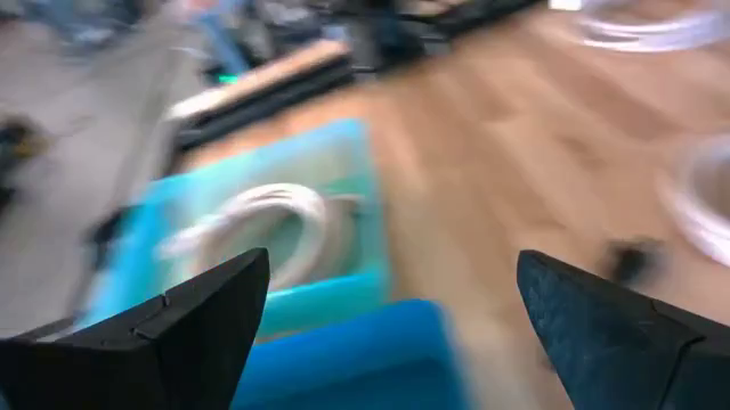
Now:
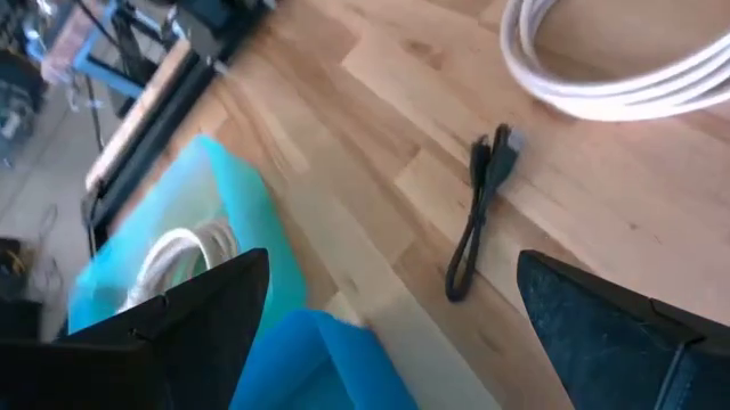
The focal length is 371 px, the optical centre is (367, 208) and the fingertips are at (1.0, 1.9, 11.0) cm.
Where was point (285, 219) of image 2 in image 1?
[390, 224]
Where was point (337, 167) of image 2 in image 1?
[459, 206]
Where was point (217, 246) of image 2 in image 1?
[320, 215]
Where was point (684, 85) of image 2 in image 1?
out of view
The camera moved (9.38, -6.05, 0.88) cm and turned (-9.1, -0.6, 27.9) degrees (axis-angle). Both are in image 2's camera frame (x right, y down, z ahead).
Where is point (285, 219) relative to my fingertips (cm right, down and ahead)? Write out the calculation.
In image 1: (390, 224)
Lens distortion: small
Without the rotation = (390, 224) rotated by (9.1, 0.6, -27.9) degrees = (385, 153)
Parallax in x = 385 - 285 = 100 px
Pixels from centre = 385 - 367 = 18 px
Depth = (focal length * move right - pixels from centre * move ahead) / parallax = (371 * 9.38 - 18 * 0.88) / 100 = (3479.98 - 15.84) / 100 = 3464.14 / 100 = 34.6 cm
Right of the camera = (x - centre x) * depth / focal length = (285 - 367) * 34.6 / 371 = -7.6 cm
Down from the camera = (y - centre y) * depth / focal length = (219 - 208) * 34.6 / 371 = 1.0 cm
From the fingertips = (right, down, depth) - fingertips = (-7.6, 1.0, 34.6) - (1.0, 1.9, 11.0) = (-8.6, -0.9, 23.6) cm
Between the fingers? no
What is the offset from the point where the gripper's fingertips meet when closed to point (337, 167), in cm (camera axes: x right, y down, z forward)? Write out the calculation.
In image 1: (459, 206)
Lens distortion: small
Without the rotation = (459, 206) rotated by (9.1, 0.6, -27.9) degrees = (439, 104)
Parallax in x = 439 - 337 = 102 px
Pixels from centre = 439 - 367 = 72 px
Depth = (focal length * move right - pixels from centre * move ahead) / parallax = (371 * 9.38 - 72 * 0.88) / 102 = (3479.98 - 63.36) / 102 = 3416.62 / 102 = 33.5 cm
Right of the camera = (x - centre x) * depth / focal length = (337 - 367) * 33.5 / 371 = -2.7 cm
Down from the camera = (y - centre y) * depth / focal length = (167 - 208) * 33.5 / 371 = -3.7 cm
From the fingertips = (right, down, depth) - fingertips = (-2.7, -3.7, 33.5) - (1.0, 1.9, 11.0) = (-3.7, -5.6, 22.5) cm
Between the fingers? no
